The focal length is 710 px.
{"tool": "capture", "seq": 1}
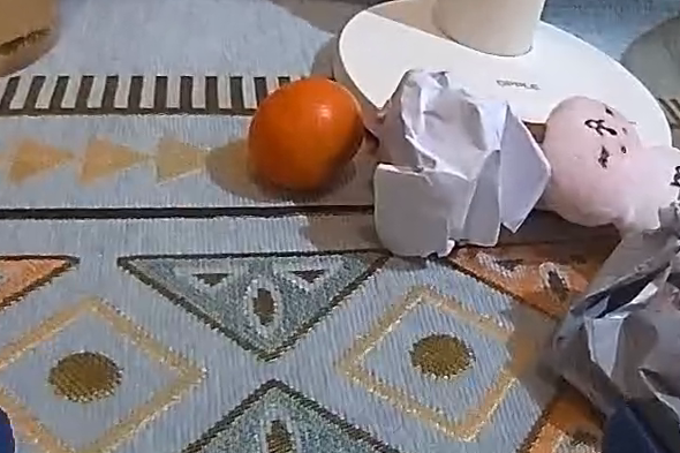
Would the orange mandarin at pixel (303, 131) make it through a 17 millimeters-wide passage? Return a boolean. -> False
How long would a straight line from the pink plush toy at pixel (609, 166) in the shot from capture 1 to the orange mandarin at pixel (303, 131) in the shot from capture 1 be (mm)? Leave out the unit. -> 98
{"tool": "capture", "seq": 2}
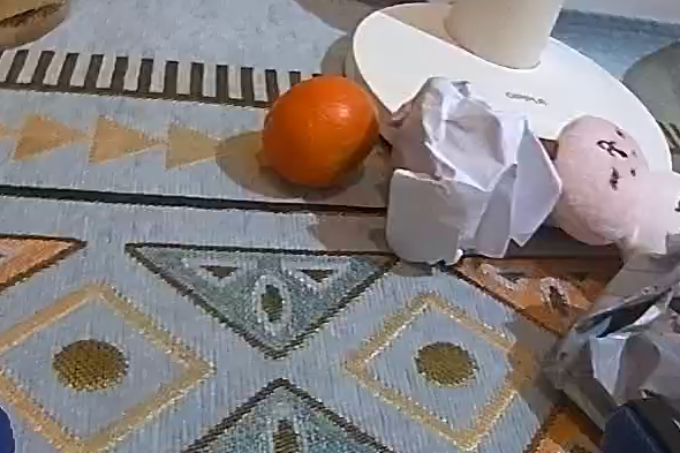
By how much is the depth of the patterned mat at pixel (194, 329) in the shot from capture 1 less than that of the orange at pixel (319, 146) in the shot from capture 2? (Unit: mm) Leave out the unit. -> 30
